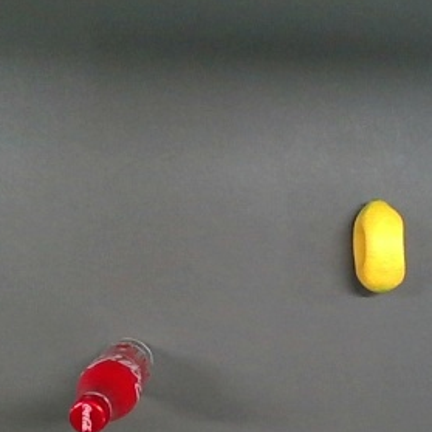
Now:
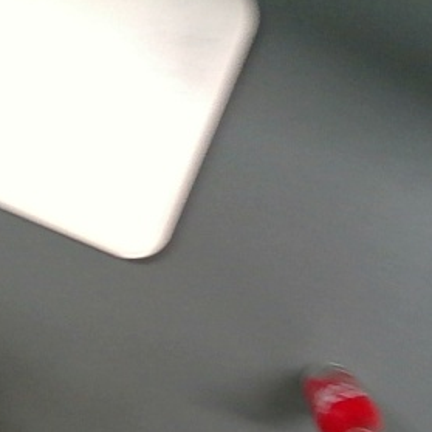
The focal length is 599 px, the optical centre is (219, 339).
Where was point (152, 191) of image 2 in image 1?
out of view
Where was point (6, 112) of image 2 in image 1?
out of view
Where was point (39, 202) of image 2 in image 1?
out of view
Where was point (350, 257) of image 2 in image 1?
[90, 236]
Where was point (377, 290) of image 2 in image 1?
[127, 255]
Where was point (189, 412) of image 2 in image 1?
out of view
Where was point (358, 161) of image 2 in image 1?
[55, 147]
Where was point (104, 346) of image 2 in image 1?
out of view
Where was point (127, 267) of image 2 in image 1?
out of view
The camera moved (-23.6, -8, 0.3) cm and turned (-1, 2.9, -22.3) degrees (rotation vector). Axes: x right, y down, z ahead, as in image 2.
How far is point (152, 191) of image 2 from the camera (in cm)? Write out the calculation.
In image 1: out of view, so can't triangulate
Estimated depth ≈ 57.6 cm
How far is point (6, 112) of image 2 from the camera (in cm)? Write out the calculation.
In image 1: out of view, so can't triangulate
Estimated depth ≈ 56.5 cm
